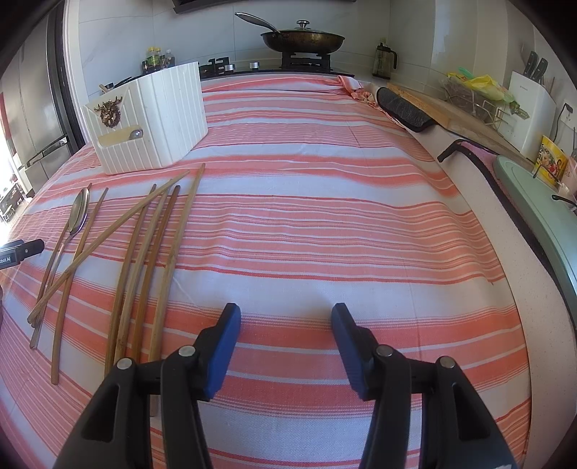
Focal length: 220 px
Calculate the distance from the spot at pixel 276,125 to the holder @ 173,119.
16.0 centimetres
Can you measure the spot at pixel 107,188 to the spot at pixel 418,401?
37.0 centimetres
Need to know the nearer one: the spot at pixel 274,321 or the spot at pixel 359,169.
The spot at pixel 274,321
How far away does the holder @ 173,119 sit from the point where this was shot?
21.0 centimetres
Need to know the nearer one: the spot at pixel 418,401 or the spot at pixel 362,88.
The spot at pixel 418,401
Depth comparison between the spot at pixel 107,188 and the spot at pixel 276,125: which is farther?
The spot at pixel 276,125
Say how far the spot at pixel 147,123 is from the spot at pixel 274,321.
25.1 centimetres
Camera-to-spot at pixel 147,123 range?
18.9 centimetres
